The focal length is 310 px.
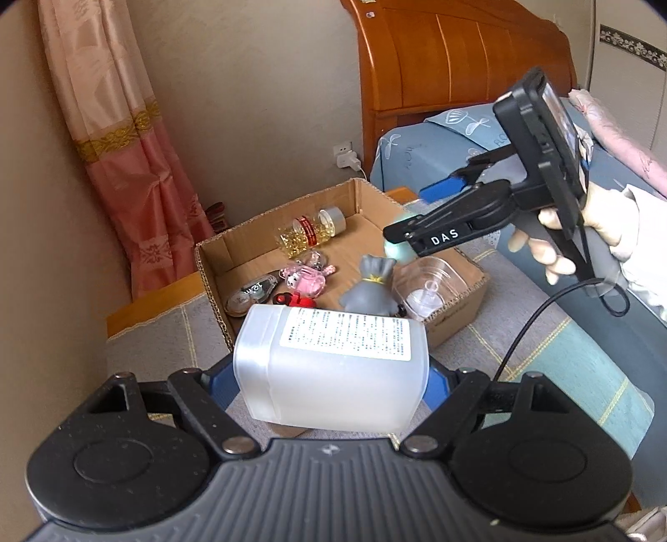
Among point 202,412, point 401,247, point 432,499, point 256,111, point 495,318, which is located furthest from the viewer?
point 256,111

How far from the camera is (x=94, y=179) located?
1.810 ft

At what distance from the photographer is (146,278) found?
69.4 centimetres

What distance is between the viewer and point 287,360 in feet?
0.383

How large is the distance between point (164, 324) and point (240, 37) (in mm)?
917

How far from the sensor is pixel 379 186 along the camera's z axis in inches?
43.70

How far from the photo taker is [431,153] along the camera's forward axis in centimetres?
86.8

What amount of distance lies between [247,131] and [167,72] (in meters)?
0.365

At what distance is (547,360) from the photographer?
0.954 feet

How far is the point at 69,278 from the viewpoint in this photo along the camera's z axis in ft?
1.303

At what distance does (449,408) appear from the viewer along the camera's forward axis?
0.244ft

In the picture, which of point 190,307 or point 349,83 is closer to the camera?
point 190,307

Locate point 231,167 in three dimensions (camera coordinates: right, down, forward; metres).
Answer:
(-0.356, -0.407, 1.031)

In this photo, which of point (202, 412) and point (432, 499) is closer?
point (432, 499)

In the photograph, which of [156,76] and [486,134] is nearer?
[156,76]

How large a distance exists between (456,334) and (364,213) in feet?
0.755

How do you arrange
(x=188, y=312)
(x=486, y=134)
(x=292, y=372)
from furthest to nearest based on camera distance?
(x=486, y=134) → (x=188, y=312) → (x=292, y=372)

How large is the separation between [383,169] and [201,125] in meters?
0.657

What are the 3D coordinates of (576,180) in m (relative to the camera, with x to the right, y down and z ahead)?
(0.148, -0.060, 0.136)

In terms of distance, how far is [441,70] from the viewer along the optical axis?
93.9 centimetres

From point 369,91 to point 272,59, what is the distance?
35.0cm

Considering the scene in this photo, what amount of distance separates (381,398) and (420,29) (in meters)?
1.236

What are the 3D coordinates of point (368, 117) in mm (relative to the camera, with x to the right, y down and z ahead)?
(137, -588, 1005)
